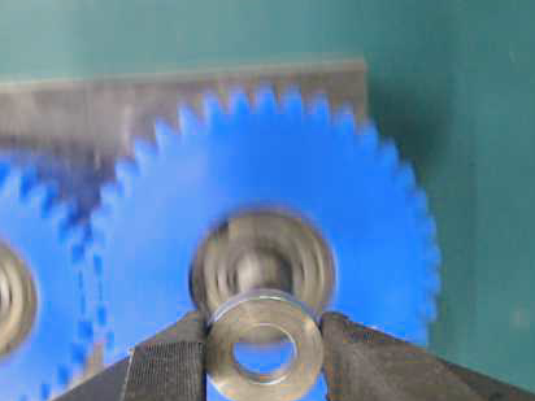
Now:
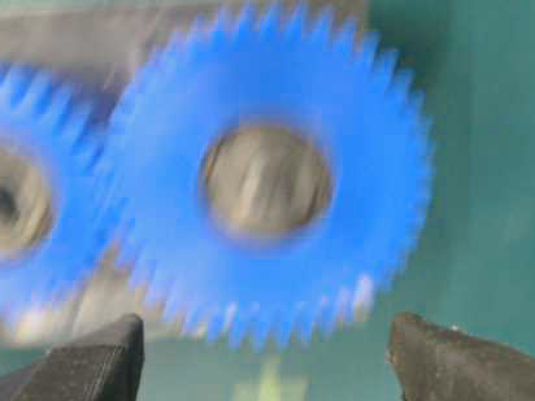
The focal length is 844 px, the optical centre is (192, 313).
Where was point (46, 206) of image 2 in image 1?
[28, 301]
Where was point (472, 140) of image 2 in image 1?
[477, 222]
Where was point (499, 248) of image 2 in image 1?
[509, 333]
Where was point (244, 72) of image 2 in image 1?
[241, 156]
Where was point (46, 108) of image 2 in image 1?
[29, 192]
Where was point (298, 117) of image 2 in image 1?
[298, 203]
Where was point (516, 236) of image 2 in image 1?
[526, 321]
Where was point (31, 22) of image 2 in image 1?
[16, 104]
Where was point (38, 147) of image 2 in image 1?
[20, 236]
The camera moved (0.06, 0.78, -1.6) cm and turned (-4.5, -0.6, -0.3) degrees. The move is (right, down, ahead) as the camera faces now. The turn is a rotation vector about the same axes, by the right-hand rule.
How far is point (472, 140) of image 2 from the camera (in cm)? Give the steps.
In image 1: (477, 222)
Lens distortion: small
Without the rotation = (477, 222) rotated by (4.5, 0.6, 0.3) degrees = (491, 155)
Disparity in x = 491 - 472 = 19 px
Pixels from centre = 491 - 192 = 299 px
Depth = (focal length * move right - pixels from centre * move ahead) / disparity = (844 * 0.06 - 299 * (-1.6)) / 19 = (50.64 - (-478.4)) / 19 = 529.04 / 19 = 27.8 cm
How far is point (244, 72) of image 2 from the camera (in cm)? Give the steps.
In image 1: (241, 156)
Lens distortion: small
Without the rotation = (241, 156) rotated by (4.5, 0.6, 0.3) degrees = (252, 86)
Disparity in y = 86 - 72 = 14 px
Pixels from centre = 86 - 313 = -227 px
Depth = (focal length * move down - pixels from centre * move ahead) / disparity = (844 * 0.78 - (-227) * (-1.6)) / 14 = (658.32 - 363.2) / 14 = 295.12 / 14 = 21.1 cm
